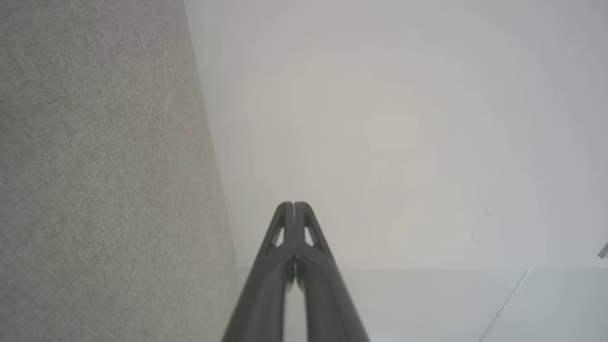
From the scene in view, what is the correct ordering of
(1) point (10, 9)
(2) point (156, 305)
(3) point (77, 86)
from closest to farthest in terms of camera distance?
(1) point (10, 9) → (3) point (77, 86) → (2) point (156, 305)

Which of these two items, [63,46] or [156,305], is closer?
[63,46]

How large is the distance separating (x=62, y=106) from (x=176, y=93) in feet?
0.502

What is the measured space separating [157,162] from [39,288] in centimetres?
13.9

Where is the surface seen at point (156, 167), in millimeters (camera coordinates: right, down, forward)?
(-140, -3, 256)

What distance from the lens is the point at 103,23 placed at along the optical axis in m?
0.180

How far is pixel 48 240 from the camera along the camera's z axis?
14.3 centimetres

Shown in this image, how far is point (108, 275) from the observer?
0.192 m

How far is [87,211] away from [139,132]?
0.082 m

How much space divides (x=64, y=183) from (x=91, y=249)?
0.167 feet

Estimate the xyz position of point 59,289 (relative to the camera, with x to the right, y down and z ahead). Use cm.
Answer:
(-14.2, 6.9, 15.1)

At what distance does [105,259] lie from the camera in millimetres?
190

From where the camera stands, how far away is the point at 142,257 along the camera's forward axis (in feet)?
0.756

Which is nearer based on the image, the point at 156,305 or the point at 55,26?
the point at 55,26

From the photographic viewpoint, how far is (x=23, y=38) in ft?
0.404

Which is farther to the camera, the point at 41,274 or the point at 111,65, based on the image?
the point at 111,65

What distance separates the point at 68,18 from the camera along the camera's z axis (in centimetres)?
14.9

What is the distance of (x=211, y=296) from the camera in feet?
1.234

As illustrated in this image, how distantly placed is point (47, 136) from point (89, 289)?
10.3 centimetres

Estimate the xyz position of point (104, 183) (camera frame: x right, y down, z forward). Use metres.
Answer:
(-0.141, 0.009, 0.188)

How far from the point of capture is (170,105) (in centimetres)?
28.1

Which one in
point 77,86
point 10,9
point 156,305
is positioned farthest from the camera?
point 156,305

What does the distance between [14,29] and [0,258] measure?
0.109 meters
